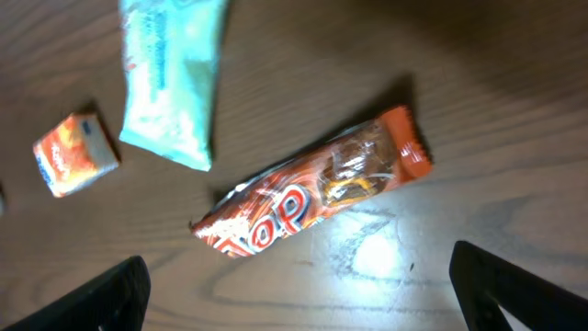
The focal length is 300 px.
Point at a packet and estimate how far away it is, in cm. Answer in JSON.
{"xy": [372, 159], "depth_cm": 16.6}
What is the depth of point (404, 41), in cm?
16.5
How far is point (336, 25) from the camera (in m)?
0.175
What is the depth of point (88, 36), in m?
0.247
